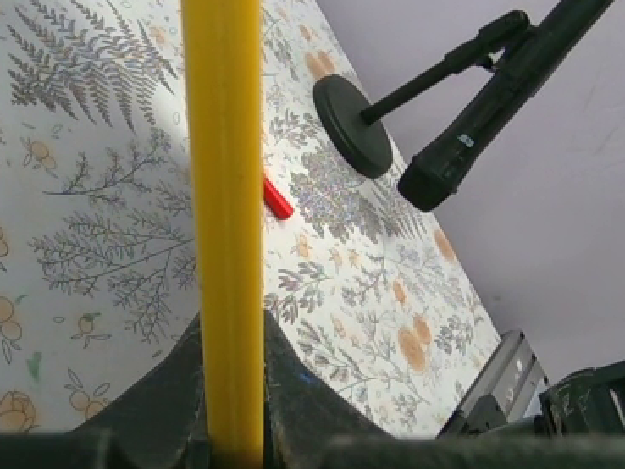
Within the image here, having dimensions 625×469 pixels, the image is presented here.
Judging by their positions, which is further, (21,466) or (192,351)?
(192,351)

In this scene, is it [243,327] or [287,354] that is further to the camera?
[287,354]

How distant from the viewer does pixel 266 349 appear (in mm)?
113

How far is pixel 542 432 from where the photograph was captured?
528 millimetres

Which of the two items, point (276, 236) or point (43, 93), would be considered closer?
point (43, 93)

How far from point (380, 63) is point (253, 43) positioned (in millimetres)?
801

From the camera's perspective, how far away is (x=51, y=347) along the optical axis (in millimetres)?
274

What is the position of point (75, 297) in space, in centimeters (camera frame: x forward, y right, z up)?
(29.8, -11.0, -2.9)

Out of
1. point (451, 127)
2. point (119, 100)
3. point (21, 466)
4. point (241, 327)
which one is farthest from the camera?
point (451, 127)

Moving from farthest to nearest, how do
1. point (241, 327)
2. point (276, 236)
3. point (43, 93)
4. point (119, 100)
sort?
point (276, 236) → point (119, 100) → point (43, 93) → point (241, 327)

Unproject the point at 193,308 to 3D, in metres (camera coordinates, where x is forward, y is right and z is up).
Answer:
(0.362, -0.066, -0.041)

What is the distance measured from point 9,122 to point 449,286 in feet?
1.655

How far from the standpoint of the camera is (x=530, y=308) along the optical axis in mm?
800

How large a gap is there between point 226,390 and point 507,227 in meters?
0.762

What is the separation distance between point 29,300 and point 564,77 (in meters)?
0.644

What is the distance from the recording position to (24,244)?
0.287 metres

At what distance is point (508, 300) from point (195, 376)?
2.471 ft

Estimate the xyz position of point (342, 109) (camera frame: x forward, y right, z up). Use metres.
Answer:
(0.656, 0.029, 0.122)

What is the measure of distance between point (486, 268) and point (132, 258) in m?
0.559

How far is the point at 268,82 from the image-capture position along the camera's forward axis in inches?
22.97

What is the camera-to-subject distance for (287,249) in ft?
1.554

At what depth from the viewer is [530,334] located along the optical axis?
806 millimetres

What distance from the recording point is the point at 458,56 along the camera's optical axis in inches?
24.41
